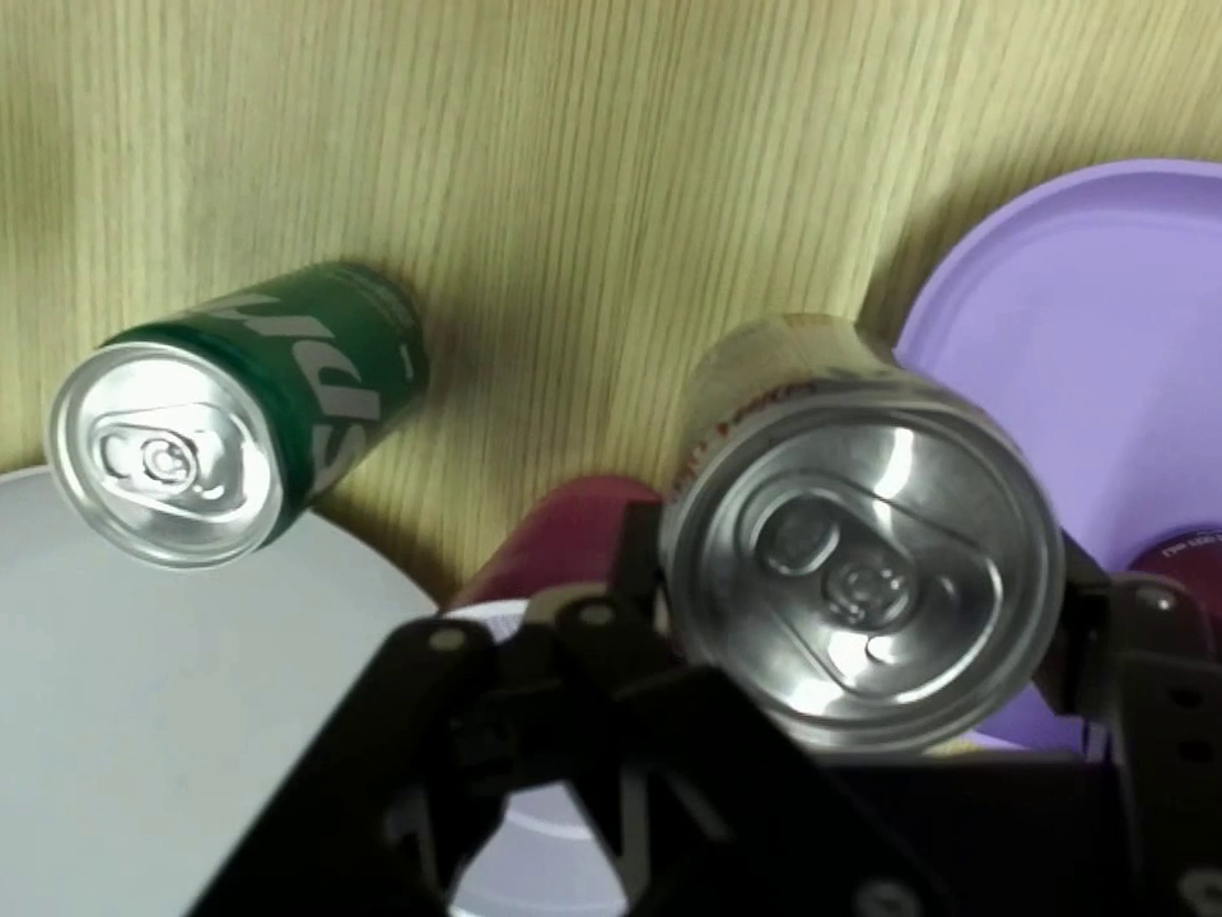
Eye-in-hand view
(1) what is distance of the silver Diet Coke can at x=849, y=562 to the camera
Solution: ~130 mm
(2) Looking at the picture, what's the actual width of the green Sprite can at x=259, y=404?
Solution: ~56 mm
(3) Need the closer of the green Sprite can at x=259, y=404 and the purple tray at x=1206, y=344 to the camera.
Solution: the green Sprite can
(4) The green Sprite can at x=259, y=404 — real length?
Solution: ~104 mm
